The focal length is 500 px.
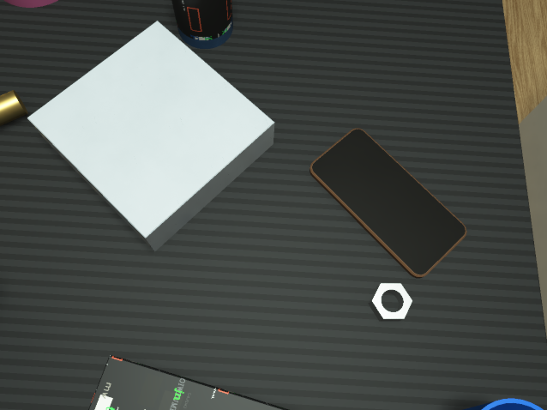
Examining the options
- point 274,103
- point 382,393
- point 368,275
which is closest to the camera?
point 382,393

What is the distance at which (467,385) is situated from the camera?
0.449 m

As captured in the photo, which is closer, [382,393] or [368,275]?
[382,393]

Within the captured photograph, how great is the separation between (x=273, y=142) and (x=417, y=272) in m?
0.193

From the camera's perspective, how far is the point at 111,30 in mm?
570

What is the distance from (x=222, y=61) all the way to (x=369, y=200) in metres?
0.226

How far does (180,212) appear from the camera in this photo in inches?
18.09

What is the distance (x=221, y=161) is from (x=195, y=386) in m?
0.198

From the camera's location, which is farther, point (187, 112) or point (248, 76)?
point (248, 76)

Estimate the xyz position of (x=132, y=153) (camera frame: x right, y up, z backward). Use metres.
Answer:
(-0.131, 0.048, -0.466)

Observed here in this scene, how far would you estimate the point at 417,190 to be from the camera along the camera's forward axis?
0.504 m

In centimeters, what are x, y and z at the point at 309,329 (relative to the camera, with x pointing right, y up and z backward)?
(3.3, -11.4, -46.1)

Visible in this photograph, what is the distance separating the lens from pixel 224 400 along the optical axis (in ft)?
1.231

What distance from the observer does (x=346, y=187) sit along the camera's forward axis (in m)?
0.503

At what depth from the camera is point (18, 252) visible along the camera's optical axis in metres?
0.477

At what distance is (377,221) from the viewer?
0.492 m

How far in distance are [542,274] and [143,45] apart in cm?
81.5
